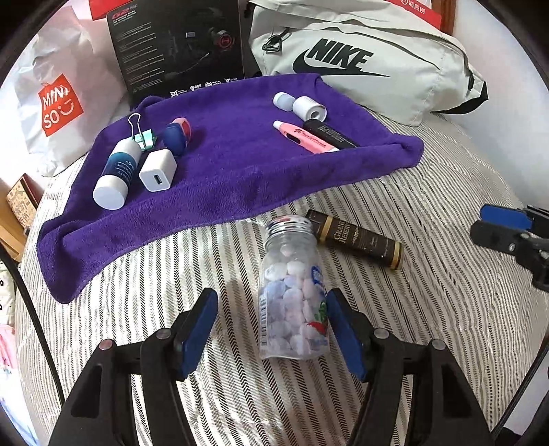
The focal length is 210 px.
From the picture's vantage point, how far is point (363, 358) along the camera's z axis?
0.210ft

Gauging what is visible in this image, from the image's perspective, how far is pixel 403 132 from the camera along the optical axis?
0.768 ft

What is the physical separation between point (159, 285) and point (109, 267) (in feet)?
0.198

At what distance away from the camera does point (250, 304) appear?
0.128m

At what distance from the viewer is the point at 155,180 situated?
0.533 feet

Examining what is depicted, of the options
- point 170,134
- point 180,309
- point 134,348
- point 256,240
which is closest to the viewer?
point 134,348

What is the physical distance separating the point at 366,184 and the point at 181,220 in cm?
16.0

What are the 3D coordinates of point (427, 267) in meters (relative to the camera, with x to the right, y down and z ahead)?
(0.125, 0.023, 0.135)

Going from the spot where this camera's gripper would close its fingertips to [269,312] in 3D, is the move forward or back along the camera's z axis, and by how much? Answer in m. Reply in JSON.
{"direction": "back", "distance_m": 0.031}

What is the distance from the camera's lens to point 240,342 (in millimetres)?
116

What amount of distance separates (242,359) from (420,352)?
3.79 inches

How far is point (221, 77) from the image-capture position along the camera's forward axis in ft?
0.924

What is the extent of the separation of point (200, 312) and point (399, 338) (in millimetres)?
124

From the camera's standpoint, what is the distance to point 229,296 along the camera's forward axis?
0.132 meters

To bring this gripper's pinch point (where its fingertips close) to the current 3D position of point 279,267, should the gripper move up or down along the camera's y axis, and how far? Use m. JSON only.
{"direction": "up", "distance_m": 0.020}

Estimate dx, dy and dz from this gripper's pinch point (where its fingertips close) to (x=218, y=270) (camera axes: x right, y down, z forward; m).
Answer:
(-0.036, -0.013, 0.010)

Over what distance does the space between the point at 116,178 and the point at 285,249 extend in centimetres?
16.4

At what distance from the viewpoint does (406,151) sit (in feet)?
0.505

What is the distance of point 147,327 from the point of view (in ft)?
0.392

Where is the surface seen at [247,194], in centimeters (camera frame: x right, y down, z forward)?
(-1.7, -3.1, 14.2)

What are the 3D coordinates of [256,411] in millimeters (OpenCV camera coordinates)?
(-9, 101, 93)

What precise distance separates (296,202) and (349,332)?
11.2cm

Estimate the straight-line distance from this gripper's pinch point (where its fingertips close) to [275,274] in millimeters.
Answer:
28

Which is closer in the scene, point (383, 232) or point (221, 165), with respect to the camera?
point (383, 232)

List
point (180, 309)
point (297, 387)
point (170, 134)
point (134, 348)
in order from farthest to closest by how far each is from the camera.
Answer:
point (170, 134) → point (180, 309) → point (297, 387) → point (134, 348)

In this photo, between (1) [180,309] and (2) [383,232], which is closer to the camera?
(1) [180,309]

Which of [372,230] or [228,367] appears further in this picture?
[372,230]
